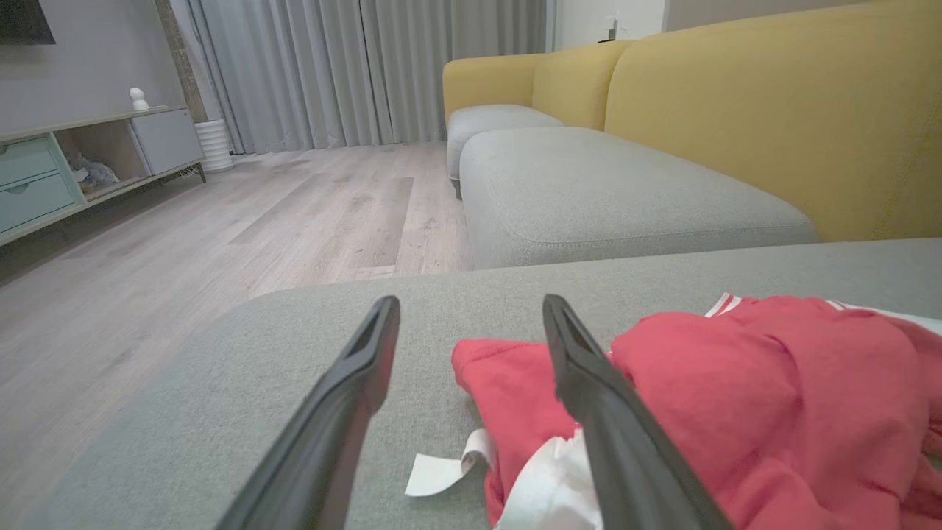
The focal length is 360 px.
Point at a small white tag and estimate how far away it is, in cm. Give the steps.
Position in the image: (433, 475)
Edge pixels: (407, 481), (493, 447)
Apparent size = sqrt((493 - 407)**2 + (481 - 447)**2) = 92 px
True size ~ 5.2 cm
Distance = focal length * true size / apparent size = 360 * 5.2 / 92 = 20.3 cm
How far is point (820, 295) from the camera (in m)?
0.313
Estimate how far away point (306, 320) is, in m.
0.348
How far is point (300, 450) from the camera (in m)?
0.062
